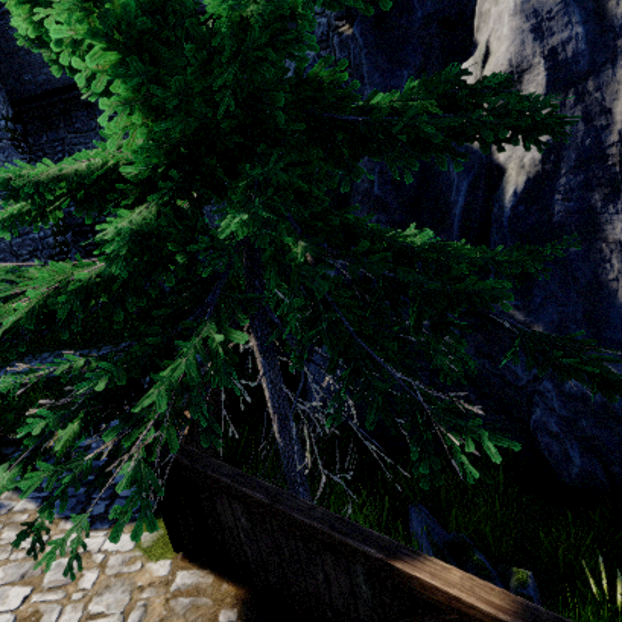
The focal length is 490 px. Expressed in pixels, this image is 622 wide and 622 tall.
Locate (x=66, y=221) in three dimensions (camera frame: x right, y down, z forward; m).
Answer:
(-9.90, -3.64, 18.20)

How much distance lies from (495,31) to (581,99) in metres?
1.51

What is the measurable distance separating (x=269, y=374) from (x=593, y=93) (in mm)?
5030

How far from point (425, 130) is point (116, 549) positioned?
4869mm

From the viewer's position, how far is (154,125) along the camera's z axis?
9.72ft

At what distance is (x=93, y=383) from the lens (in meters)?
3.63

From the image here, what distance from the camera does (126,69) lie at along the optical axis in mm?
2599

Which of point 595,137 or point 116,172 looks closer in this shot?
point 116,172

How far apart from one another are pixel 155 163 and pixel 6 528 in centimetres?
459

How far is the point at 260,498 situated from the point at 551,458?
195 inches

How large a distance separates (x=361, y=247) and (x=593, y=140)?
3749 millimetres

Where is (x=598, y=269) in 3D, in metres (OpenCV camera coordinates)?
(3.26, -0.52, 6.12)

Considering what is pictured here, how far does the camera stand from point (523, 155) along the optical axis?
6346 mm

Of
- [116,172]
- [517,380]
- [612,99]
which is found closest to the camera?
[116,172]

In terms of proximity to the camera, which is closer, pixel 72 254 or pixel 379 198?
pixel 379 198

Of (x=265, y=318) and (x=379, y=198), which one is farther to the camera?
(x=379, y=198)

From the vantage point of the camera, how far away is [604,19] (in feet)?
19.8

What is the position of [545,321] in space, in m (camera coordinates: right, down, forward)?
(2.73, 0.09, 6.27)

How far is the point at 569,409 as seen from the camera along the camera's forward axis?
650 centimetres

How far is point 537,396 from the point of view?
689 centimetres

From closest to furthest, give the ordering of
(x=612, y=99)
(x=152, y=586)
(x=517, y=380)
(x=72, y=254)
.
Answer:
(x=152, y=586) → (x=612, y=99) → (x=517, y=380) → (x=72, y=254)

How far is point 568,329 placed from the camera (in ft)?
20.4

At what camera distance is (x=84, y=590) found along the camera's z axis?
4356 mm
